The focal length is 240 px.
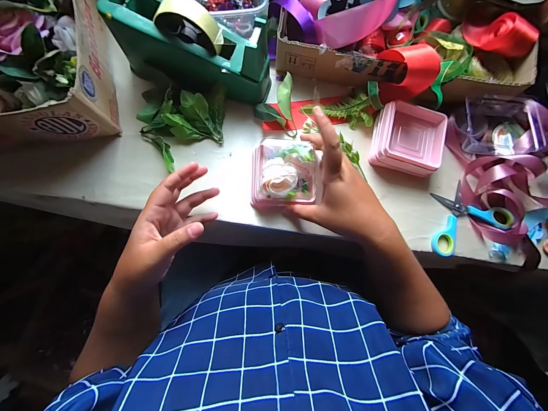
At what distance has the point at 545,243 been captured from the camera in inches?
14.18

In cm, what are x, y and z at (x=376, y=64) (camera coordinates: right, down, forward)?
(14.5, -20.0, 34.3)

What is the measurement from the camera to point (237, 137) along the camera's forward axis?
367mm

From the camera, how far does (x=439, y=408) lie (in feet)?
0.67

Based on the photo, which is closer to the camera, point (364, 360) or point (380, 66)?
point (364, 360)

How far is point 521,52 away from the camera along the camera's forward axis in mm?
354

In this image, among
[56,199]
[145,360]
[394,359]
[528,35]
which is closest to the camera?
[394,359]

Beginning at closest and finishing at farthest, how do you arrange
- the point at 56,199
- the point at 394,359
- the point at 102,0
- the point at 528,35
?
the point at 394,359, the point at 102,0, the point at 528,35, the point at 56,199

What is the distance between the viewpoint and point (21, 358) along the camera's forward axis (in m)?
0.77

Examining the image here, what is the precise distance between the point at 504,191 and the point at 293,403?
15.39 inches

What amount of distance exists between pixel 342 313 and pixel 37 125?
432mm

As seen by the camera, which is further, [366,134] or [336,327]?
[366,134]

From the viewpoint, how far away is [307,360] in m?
0.24

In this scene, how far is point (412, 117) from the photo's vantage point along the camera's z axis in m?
0.36

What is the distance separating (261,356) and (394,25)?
490mm

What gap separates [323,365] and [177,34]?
0.42 m

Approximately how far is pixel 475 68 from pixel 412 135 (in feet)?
0.43

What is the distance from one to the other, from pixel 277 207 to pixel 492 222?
314 mm

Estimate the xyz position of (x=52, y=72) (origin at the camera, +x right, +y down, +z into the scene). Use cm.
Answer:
(-27.7, -16.6, 30.2)

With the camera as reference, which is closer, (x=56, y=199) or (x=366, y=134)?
(x=366, y=134)

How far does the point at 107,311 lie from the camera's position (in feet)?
0.94

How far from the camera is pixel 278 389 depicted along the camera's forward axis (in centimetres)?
21.2

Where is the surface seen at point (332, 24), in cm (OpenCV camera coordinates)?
(8.0, -24.8, 33.1)
